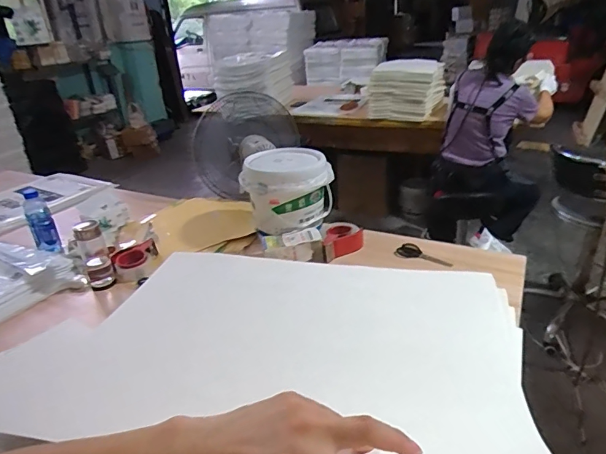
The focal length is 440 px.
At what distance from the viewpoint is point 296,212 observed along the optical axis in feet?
4.302

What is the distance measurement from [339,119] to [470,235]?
3.767ft

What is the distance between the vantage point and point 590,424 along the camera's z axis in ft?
5.208

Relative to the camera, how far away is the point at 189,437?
32.8cm

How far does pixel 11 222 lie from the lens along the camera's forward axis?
165.7cm

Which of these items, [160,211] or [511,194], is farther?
[511,194]

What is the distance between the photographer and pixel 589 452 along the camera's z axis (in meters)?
1.497

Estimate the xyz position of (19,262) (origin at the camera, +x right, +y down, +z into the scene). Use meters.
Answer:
(-0.856, 0.106, 1.332)

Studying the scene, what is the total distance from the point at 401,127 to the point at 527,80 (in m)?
0.747

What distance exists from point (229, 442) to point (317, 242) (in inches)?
38.38

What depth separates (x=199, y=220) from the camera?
1525mm

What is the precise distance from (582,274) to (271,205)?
5.451 ft

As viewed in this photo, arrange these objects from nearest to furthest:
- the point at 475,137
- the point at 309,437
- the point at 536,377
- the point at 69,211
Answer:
1. the point at 309,437
2. the point at 69,211
3. the point at 536,377
4. the point at 475,137

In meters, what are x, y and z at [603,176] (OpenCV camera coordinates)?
(1.159, -0.196, 1.656)

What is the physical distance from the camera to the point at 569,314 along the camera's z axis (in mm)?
1981

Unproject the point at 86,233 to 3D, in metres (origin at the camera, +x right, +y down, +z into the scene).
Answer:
(-0.574, 0.017, 1.166)

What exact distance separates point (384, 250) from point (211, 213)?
0.646m

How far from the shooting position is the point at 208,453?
1.042 feet

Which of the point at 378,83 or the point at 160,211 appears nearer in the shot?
the point at 160,211

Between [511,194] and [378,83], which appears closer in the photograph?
[511,194]

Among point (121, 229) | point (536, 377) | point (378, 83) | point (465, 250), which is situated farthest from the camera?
point (378, 83)

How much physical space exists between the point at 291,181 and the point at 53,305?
28.46 inches

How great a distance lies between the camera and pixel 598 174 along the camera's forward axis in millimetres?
1672
